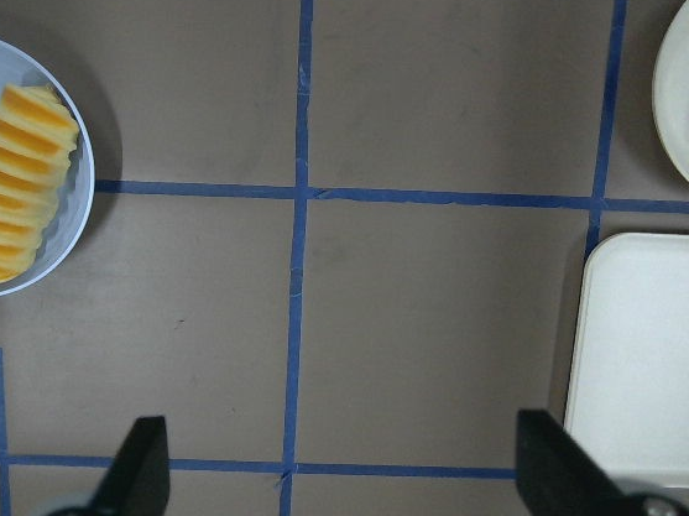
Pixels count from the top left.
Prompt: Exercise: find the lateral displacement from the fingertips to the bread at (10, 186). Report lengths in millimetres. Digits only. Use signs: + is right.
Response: -218

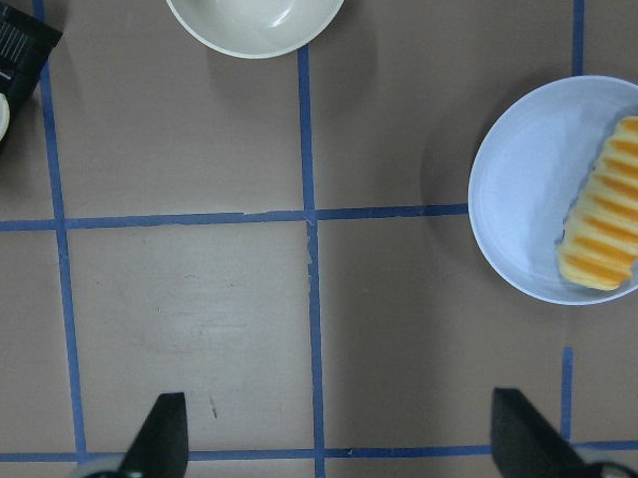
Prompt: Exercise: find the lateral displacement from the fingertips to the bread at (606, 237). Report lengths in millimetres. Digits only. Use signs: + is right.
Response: 247

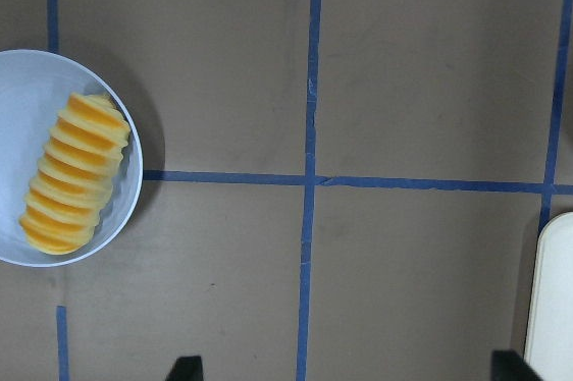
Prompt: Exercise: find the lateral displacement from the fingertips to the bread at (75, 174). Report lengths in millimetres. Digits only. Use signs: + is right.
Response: -219

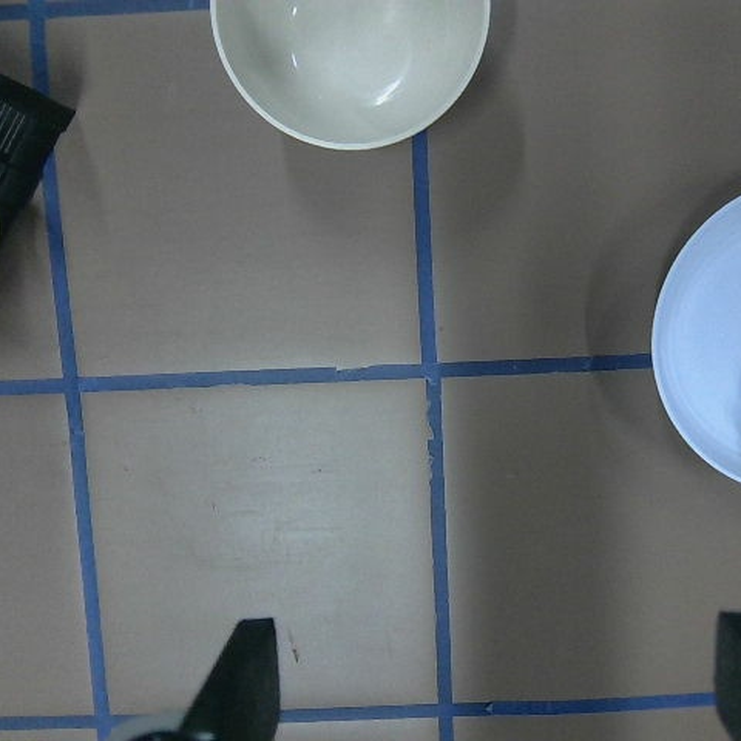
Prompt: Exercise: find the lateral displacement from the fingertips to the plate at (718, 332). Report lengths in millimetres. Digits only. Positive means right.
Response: 169

